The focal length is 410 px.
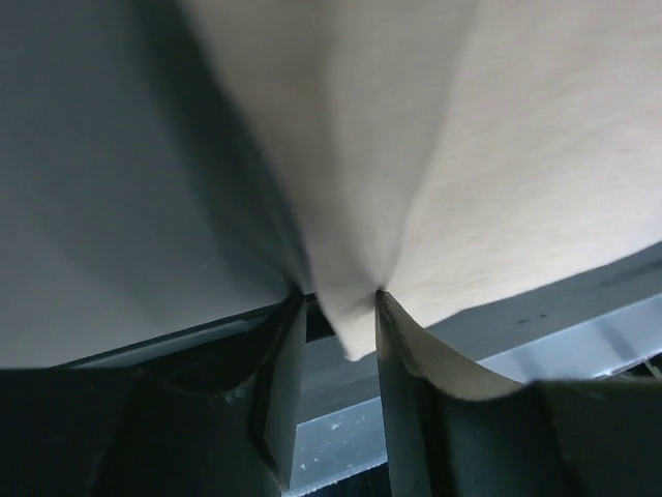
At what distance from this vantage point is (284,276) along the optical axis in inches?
5.22

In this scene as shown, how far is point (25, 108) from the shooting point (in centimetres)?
6.5

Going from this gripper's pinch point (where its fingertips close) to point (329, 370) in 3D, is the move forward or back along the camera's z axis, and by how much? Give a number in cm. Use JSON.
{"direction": "forward", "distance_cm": 6.2}

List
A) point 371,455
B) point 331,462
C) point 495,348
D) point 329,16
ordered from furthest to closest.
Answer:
point 371,455
point 331,462
point 495,348
point 329,16

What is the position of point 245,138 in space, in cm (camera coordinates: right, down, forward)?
(-1.9, -2.3, 8.5)

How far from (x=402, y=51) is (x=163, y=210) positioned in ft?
0.20

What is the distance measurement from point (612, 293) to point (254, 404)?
30.8 cm

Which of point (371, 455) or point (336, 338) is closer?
point (336, 338)

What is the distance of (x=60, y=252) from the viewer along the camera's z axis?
92mm

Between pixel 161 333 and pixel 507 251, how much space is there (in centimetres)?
12.6

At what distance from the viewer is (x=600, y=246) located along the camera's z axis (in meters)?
0.17

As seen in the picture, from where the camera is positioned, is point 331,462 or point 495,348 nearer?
point 495,348

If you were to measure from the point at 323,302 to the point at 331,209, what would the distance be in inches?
1.79

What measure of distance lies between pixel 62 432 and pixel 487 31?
0.09 m

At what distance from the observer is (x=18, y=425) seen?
0.03 metres

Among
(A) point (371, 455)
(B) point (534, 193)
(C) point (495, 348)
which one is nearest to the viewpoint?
(B) point (534, 193)

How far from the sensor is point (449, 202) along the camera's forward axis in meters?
0.12

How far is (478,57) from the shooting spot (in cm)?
8.1

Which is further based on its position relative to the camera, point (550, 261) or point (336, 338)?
point (336, 338)

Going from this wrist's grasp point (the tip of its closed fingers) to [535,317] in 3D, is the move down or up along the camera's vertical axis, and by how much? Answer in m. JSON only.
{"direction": "down", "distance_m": 0.026}

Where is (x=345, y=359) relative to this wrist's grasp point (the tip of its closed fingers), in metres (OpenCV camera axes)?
(0.004, 0.037, 0.058)

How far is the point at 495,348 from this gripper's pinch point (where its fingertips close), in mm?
191

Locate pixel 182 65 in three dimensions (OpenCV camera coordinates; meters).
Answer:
(-0.026, -0.031, 0.069)

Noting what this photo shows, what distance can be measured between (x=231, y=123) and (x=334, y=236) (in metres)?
0.04

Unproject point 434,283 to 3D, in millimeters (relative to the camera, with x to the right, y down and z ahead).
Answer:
(38, 13, 155)

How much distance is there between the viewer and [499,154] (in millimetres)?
107

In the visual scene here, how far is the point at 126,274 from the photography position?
4.18 inches
